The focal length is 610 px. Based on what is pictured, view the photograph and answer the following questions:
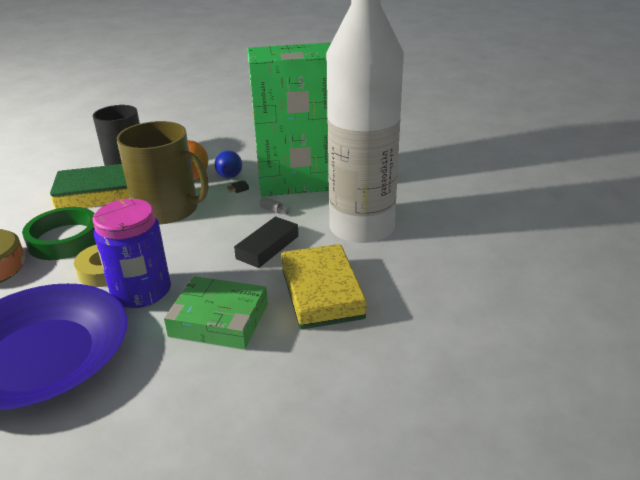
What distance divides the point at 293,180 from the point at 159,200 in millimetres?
193

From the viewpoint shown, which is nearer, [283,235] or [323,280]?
[323,280]

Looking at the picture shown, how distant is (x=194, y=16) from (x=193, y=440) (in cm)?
154.3

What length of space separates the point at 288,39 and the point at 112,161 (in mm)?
787

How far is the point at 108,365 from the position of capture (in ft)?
2.031

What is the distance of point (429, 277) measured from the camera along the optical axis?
728 mm

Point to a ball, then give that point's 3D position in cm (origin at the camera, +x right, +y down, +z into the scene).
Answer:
[228,164], at (-13.8, -11.4, 92.2)

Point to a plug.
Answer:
(274, 206)

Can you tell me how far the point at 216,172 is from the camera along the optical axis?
968 millimetres

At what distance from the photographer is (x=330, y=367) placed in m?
0.610

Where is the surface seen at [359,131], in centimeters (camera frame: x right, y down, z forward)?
(4.6, -12.5, 70.8)

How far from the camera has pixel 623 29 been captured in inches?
62.60

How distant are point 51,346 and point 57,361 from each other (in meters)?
0.026

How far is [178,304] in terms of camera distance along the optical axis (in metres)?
0.654

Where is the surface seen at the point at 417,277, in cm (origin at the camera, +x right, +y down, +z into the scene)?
(11.6, 4.5, 72.9)

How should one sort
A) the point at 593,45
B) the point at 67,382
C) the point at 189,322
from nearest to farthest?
1. the point at 67,382
2. the point at 189,322
3. the point at 593,45

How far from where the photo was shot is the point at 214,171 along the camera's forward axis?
97.1cm

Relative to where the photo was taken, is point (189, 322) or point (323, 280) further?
point (323, 280)

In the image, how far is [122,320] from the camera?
0.642 meters
